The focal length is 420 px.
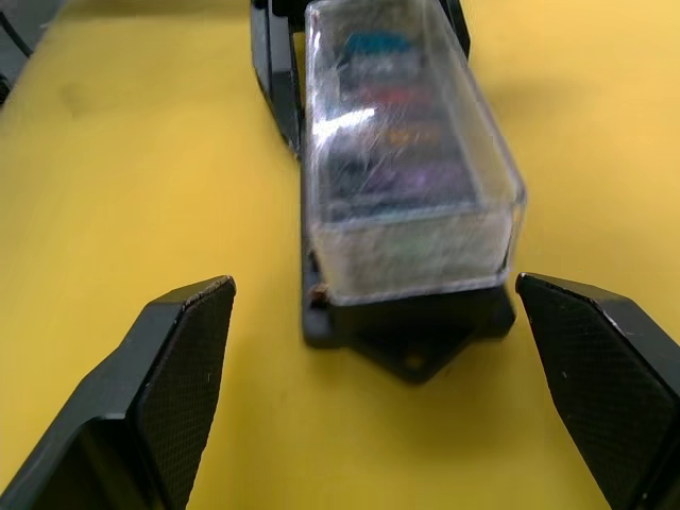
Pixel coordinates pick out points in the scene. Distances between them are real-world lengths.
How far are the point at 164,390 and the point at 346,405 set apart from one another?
0.175ft

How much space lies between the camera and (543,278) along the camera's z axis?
0.094 meters

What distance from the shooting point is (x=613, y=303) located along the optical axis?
0.073 metres

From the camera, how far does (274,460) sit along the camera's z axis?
9.5 centimetres

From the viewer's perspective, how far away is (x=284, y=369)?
11.0 centimetres

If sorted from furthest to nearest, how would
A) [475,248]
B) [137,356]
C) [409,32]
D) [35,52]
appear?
[35,52], [409,32], [475,248], [137,356]

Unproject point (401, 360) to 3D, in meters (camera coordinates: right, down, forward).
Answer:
(0.015, 0.026, 0.103)

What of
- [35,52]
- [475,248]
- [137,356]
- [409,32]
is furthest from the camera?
[35,52]

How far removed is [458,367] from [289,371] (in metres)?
0.044

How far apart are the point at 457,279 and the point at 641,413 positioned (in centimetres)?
4.0

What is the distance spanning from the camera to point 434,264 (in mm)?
90

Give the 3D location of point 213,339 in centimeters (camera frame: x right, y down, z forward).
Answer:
(-2.6, 1.8, 8.6)

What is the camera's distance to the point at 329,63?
0.403 ft

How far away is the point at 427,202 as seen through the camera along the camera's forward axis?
0.087 m

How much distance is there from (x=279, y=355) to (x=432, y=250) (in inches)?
2.03

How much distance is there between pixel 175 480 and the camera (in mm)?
66

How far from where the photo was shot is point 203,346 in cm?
8.0

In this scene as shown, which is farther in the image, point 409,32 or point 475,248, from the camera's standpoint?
point 409,32

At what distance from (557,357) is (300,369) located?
2.41 inches

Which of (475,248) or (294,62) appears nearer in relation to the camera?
(475,248)

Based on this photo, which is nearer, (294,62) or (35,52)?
(294,62)

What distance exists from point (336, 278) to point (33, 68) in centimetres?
22.6

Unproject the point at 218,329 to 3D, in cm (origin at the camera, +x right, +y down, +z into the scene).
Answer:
(-2.6, 1.6, 9.0)
